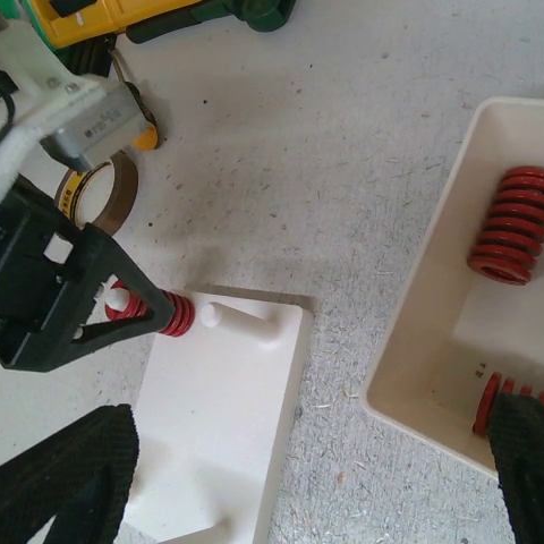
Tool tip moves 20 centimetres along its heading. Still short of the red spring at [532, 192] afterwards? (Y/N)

N.

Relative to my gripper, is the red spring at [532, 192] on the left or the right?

Right.

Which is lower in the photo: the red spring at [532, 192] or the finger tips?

The finger tips.

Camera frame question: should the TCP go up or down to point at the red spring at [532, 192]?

Up.

